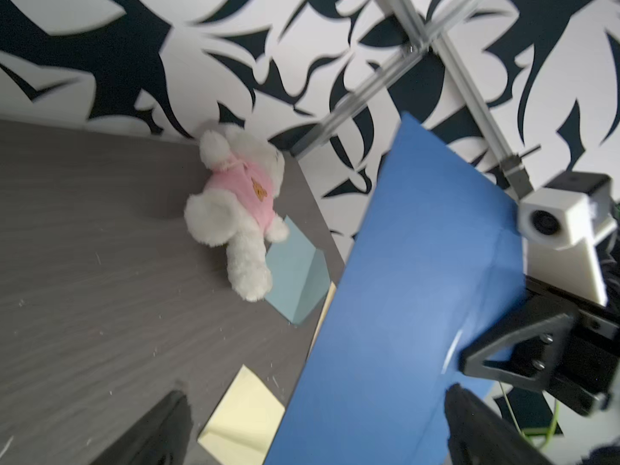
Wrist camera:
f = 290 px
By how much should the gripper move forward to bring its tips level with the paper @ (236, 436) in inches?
About 7.0 in
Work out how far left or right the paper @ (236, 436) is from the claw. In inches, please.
Left: 4.2 in
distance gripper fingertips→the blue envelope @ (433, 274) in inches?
About 4.2 in
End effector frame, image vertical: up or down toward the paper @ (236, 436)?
Down
